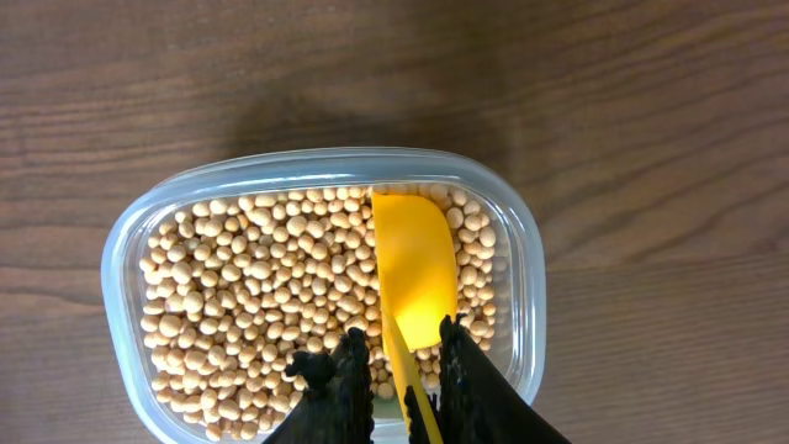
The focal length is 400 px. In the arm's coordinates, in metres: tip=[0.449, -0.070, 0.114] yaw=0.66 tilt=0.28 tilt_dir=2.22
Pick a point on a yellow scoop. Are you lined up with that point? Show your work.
Yellow scoop: at (413, 278)
Going straight down, the gripper lands at: (390, 294)
Gap right in the picture ~ 0.009 m
Gap up in the picture ~ 0.006 m
Picture right, in the arm's axes = (cos(yaw), sin(yaw)) = (cos(0.66), sin(0.66)) = (0.790, 0.613)
Picture up, in the arm's axes = (-sin(yaw), cos(yaw)) = (-0.613, 0.790)
Move = gap right * picture right + gap up * picture up = 0.009 * (0.790, 0.613) + 0.006 * (-0.613, 0.790) = (0.003, 0.010) m
Target = tip + move = (0.449, -0.070) + (0.003, 0.010) = (0.452, -0.060) m
Distance to move = sqrt(0.003**2 + 0.010**2) = 0.010 m
Lined up (within 0.02 m)? 0.010 < 0.02, so yes
